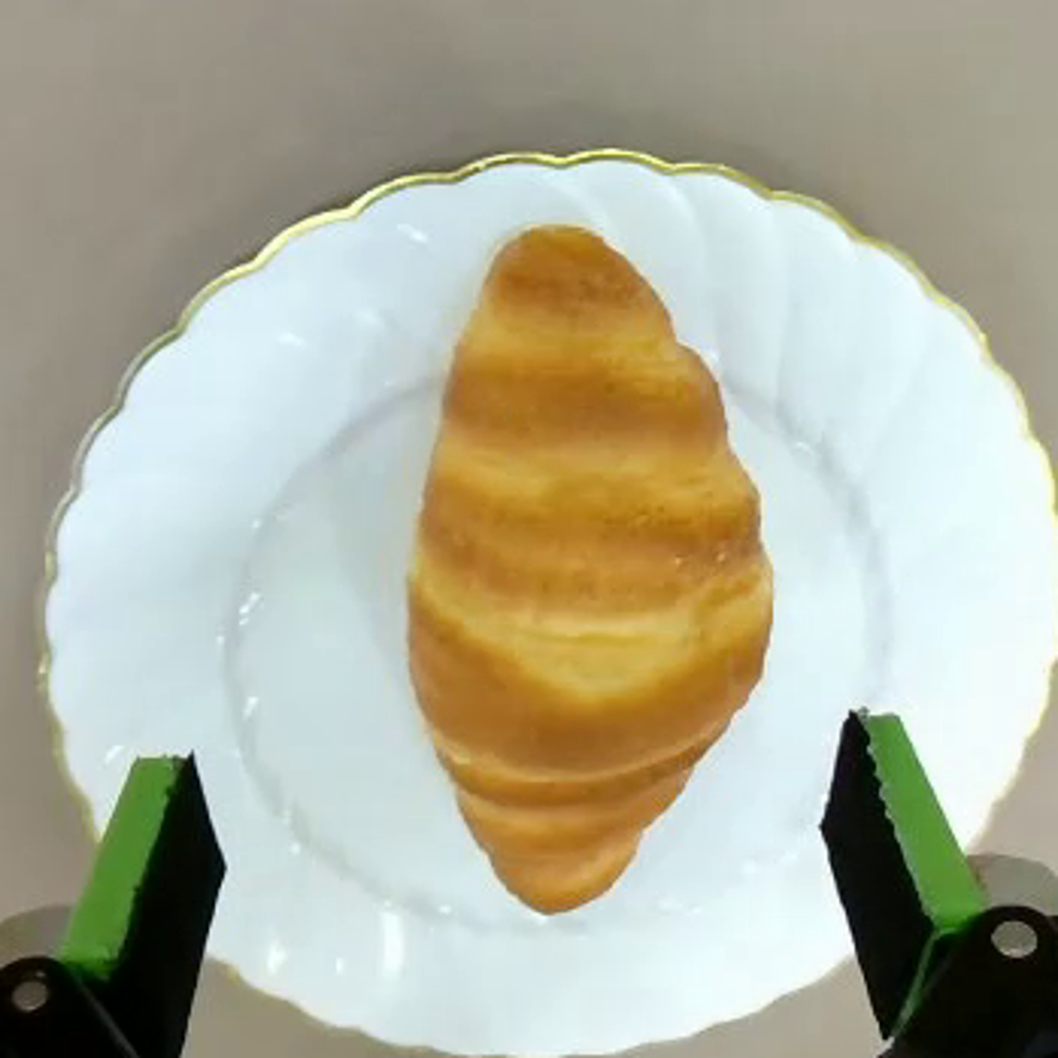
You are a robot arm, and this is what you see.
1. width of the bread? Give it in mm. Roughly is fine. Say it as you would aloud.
Sixty-five millimetres
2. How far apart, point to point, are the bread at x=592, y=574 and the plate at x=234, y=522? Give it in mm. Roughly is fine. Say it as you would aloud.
Seventy-six millimetres
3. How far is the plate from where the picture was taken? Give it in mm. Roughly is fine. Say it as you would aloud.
Two hundred seventeen millimetres
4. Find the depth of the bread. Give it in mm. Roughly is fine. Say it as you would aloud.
One hundred eighty-one millimetres
